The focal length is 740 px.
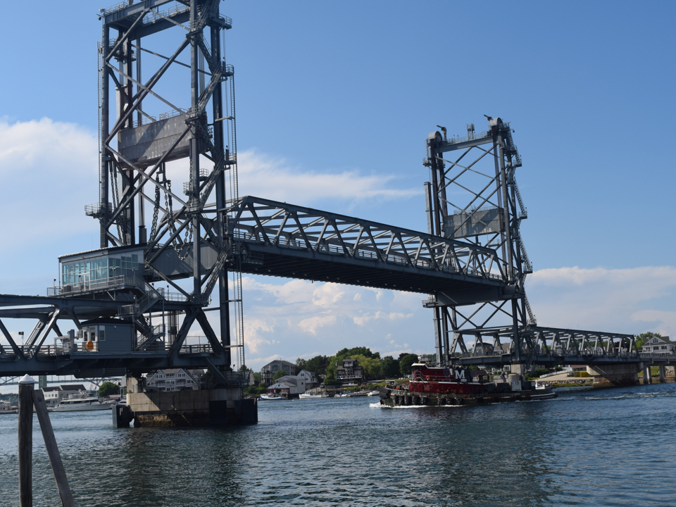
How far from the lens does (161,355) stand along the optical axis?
187 ft

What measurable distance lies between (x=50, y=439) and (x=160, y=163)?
163ft

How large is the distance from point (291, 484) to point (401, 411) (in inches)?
2003

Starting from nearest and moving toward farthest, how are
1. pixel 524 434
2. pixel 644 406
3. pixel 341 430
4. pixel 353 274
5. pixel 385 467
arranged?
pixel 385 467
pixel 524 434
pixel 341 430
pixel 644 406
pixel 353 274

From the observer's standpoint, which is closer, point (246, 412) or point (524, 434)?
point (524, 434)

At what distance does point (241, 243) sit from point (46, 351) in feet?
60.8

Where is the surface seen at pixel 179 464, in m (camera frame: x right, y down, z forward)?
(-7.80, 10.35, 36.17)

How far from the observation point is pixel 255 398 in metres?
65.7

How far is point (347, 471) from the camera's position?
105 feet

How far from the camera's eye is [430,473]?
99.9 ft

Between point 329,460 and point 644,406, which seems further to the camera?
point 644,406

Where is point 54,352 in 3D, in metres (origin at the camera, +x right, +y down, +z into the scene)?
(-18.67, 6.52, 48.43)

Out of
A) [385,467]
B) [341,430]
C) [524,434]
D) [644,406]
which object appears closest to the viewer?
[385,467]

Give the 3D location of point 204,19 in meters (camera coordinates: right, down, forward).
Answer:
(-11.79, -20.67, 65.07)

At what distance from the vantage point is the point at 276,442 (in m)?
46.4

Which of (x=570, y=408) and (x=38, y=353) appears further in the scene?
(x=570, y=408)

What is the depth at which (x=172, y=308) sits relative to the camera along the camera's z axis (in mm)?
59174

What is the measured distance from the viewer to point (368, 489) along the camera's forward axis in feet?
90.0

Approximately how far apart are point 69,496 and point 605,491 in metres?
17.5

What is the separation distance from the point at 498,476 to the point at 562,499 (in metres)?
5.02

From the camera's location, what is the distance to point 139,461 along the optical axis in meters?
38.0

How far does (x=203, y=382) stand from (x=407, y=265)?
2726 centimetres

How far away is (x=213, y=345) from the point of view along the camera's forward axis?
203 ft
